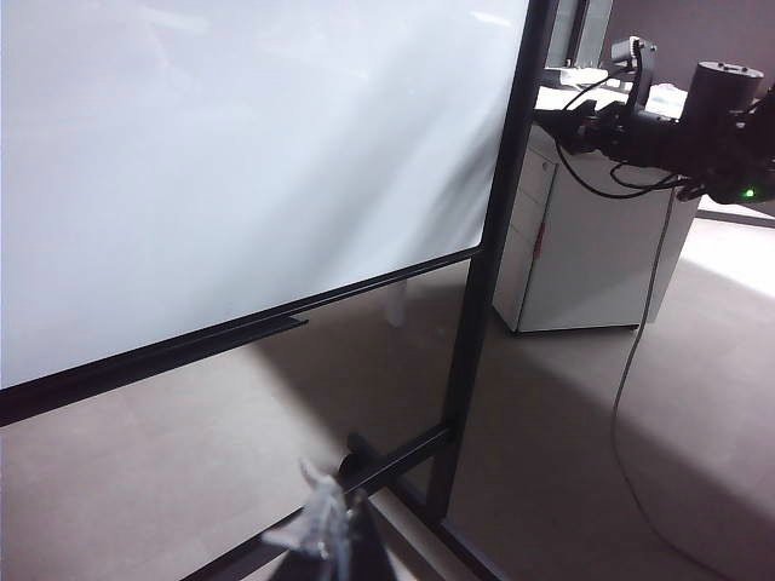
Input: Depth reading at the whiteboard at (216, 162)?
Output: 44.2cm from the camera.
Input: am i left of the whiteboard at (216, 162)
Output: Nope
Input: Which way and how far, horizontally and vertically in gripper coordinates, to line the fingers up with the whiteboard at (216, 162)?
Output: It's 14.0cm left and 4.4cm down in the gripper's frame.
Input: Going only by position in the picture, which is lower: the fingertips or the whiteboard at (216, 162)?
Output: In the picture, the fingertips appear lower than the whiteboard at (216, 162).
